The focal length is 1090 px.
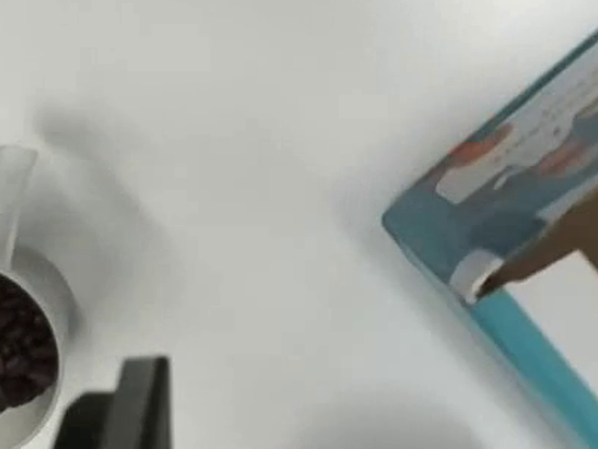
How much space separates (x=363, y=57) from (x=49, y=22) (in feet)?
0.459

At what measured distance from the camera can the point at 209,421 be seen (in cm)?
51.3

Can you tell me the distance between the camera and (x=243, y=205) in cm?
49.7

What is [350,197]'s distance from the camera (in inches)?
19.63

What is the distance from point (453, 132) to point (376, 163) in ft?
0.122

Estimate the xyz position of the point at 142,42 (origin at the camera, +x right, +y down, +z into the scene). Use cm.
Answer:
(-7.0, -8.1, 48.4)

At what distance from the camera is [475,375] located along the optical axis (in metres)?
0.513

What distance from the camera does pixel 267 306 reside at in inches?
19.88

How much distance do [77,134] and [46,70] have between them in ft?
0.102

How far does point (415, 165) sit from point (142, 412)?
1.216ft

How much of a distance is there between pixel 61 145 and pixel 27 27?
0.054m

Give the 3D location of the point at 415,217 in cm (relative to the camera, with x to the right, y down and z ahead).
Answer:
(4.7, -0.3, 44.7)

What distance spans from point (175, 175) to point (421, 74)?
4.70 inches

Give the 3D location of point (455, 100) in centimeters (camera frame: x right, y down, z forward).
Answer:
(7.0, -5.6, 49.4)

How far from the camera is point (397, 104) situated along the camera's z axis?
49.3cm

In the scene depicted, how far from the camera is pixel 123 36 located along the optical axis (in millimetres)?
483

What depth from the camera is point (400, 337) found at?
0.509m

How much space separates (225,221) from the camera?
49.8 cm
